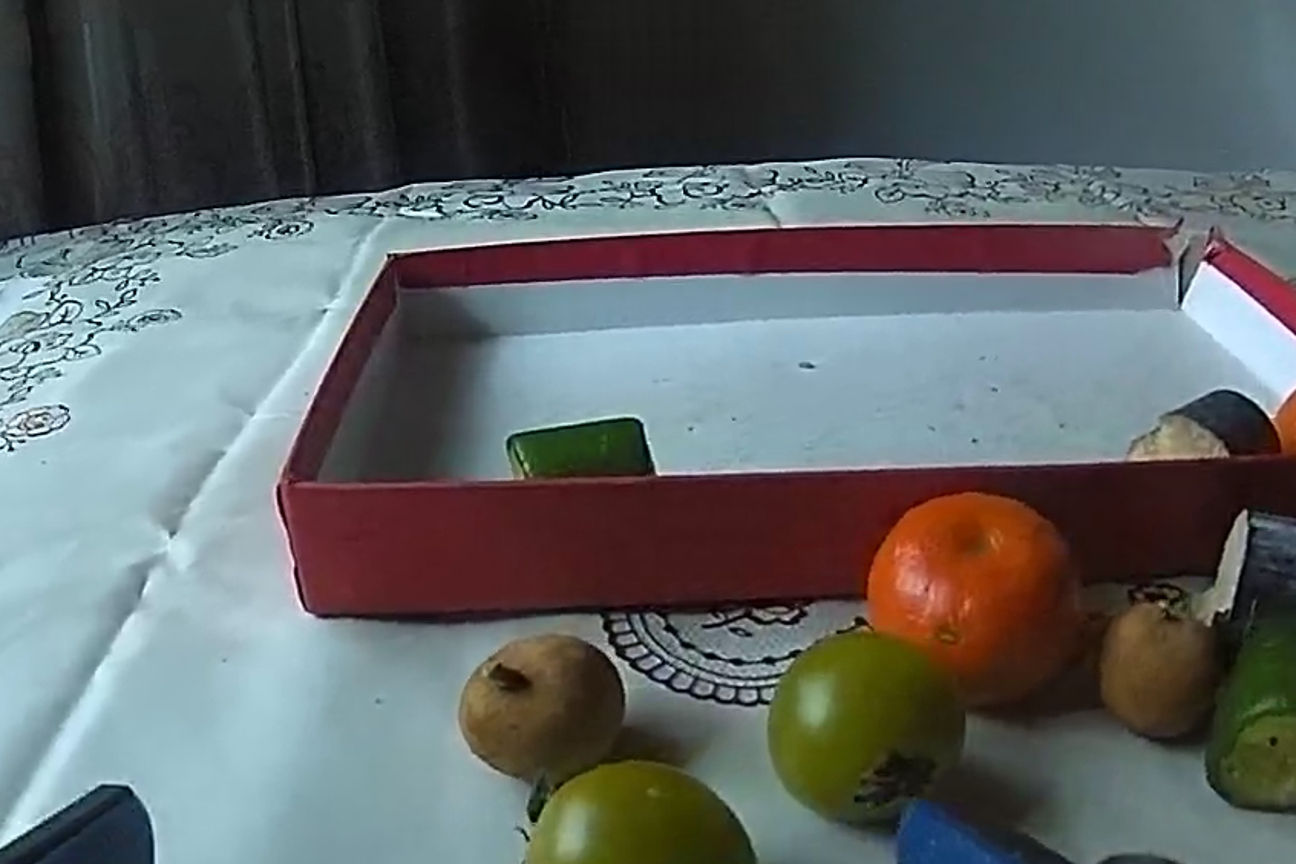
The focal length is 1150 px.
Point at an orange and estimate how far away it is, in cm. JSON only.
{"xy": [973, 576], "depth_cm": 20.5}
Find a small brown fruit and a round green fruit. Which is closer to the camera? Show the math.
Small brown fruit: at (540, 708), depth ≈ 19.9 cm
Round green fruit: at (863, 722), depth ≈ 17.8 cm
Compare the depths: 17.8 < 19.9
Closer: round green fruit
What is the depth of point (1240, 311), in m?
0.36
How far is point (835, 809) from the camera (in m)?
0.18
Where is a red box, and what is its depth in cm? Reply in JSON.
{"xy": [403, 513], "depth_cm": 24.2}
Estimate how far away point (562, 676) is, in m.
0.20
